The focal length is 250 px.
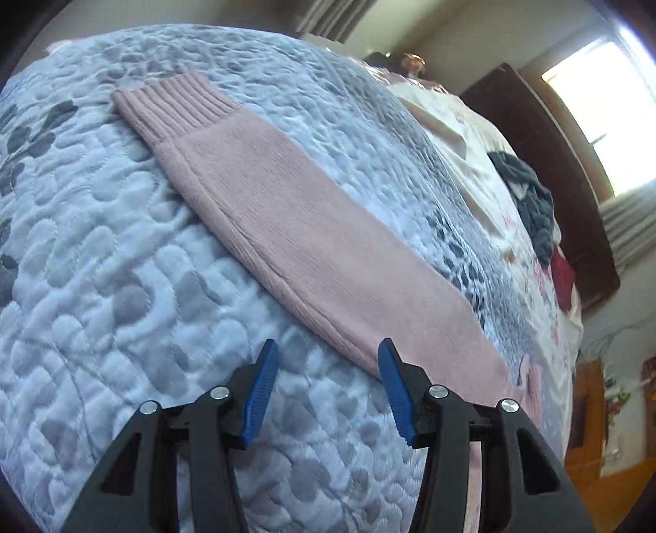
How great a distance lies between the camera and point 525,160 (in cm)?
108.1

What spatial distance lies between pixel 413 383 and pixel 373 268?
0.380 feet

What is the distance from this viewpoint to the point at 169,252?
10.4cm

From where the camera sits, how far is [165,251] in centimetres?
10.2

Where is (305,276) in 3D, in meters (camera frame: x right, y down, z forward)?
(-0.013, -0.002, 0.150)

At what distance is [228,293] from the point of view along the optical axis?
116 millimetres

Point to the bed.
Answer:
(102, 287)

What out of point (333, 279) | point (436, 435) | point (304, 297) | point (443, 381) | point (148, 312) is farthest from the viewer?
point (443, 381)

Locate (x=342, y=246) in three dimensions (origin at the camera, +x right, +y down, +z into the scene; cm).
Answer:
(1.0, -2.4, 18.0)

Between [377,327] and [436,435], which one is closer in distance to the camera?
[436,435]

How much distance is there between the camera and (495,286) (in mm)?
345

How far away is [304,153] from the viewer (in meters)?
0.19

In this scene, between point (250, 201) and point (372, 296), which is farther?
point (372, 296)

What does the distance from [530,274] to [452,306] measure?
2.243 ft

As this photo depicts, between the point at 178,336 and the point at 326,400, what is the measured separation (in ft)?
0.27

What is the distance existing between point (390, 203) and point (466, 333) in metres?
0.16

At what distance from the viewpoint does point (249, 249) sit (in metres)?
0.13

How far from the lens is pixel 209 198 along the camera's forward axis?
127mm
